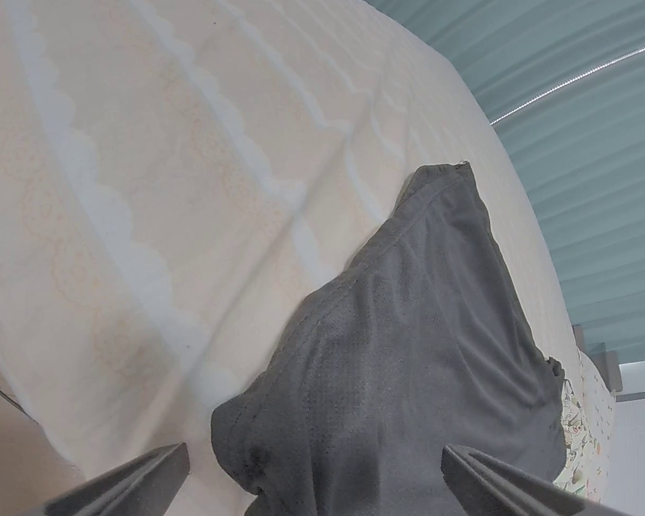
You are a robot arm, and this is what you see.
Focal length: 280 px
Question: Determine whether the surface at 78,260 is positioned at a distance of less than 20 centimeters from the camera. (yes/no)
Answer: Yes

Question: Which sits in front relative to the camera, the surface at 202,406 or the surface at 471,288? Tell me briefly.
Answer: The nearer one is the surface at 202,406.

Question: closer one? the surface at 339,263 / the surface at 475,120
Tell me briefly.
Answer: The surface at 339,263 is the nearer one.

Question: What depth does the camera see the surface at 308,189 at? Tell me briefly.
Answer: About 15.8 centimeters from the camera.

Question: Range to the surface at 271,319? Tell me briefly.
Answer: Depth: 11.7 centimeters.

